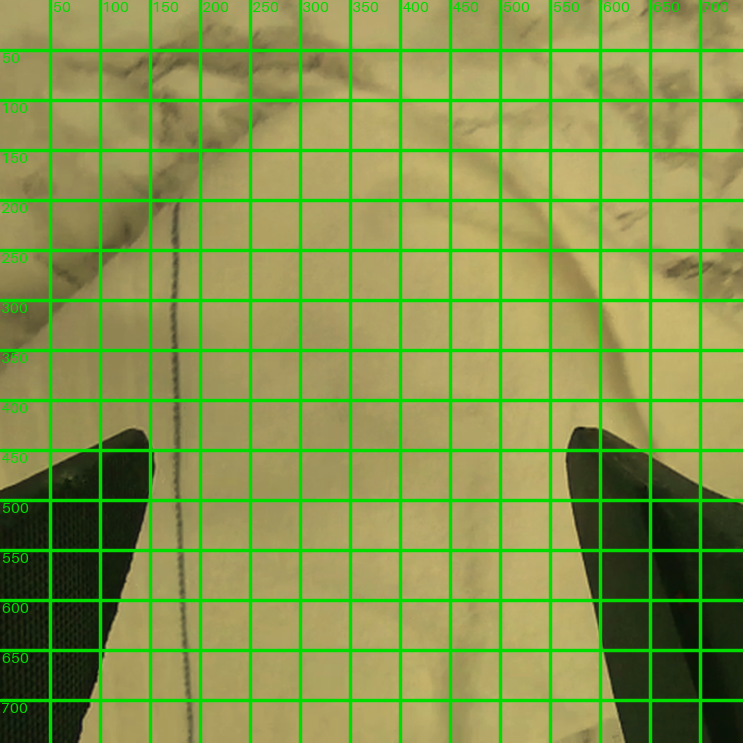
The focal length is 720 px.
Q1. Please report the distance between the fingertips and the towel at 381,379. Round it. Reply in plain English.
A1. Straight-line range from the fingertips to the towel at 381,379: 6 inches.

